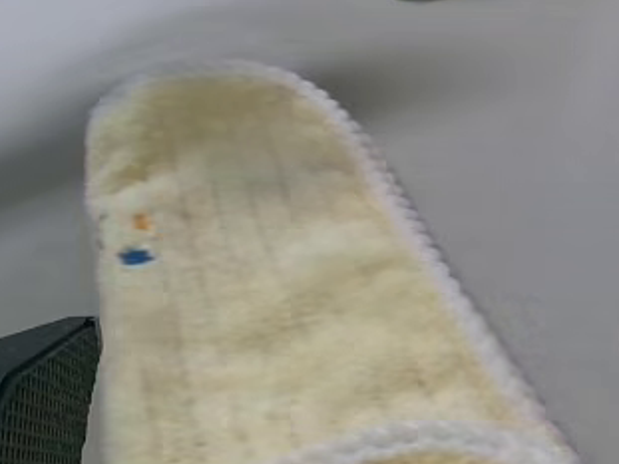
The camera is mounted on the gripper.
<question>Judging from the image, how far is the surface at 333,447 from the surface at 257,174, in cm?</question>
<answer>13 cm</answer>
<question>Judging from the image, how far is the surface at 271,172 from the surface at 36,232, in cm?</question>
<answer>10 cm</answer>
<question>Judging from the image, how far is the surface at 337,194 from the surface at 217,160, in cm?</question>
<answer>6 cm</answer>
